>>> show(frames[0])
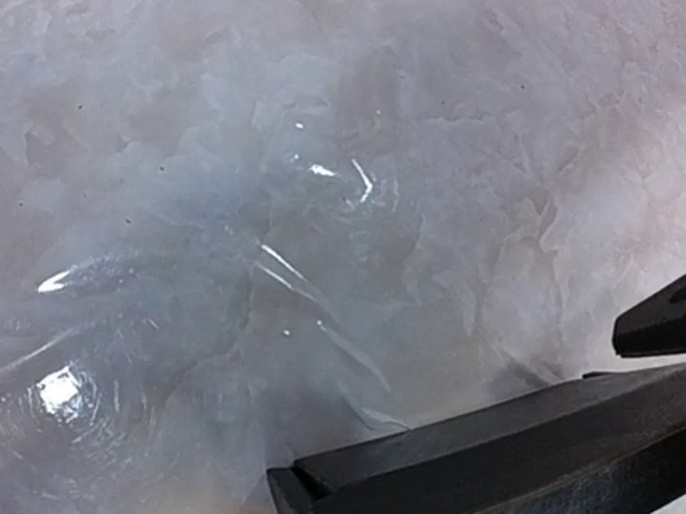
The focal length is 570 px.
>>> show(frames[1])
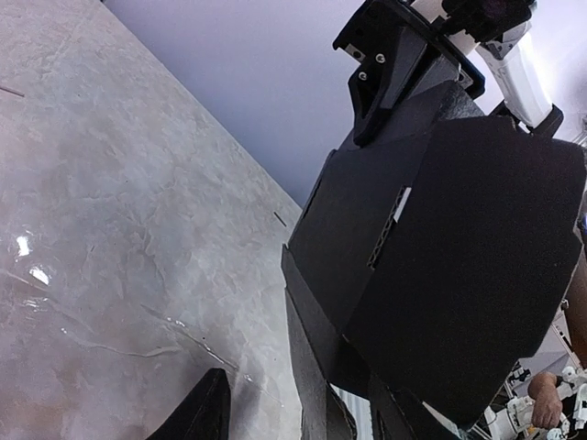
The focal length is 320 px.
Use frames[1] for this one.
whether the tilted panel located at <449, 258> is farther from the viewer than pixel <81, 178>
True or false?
false
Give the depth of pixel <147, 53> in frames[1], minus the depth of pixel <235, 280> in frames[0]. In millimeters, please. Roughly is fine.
316
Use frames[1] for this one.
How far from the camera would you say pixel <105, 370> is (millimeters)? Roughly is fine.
166
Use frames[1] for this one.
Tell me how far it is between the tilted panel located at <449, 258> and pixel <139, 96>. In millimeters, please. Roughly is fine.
451
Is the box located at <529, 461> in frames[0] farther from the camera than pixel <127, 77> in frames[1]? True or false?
false
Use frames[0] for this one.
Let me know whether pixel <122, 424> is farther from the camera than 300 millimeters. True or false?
false
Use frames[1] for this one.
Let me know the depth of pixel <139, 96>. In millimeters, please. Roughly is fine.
402
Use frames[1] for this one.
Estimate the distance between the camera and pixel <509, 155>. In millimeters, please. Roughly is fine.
80
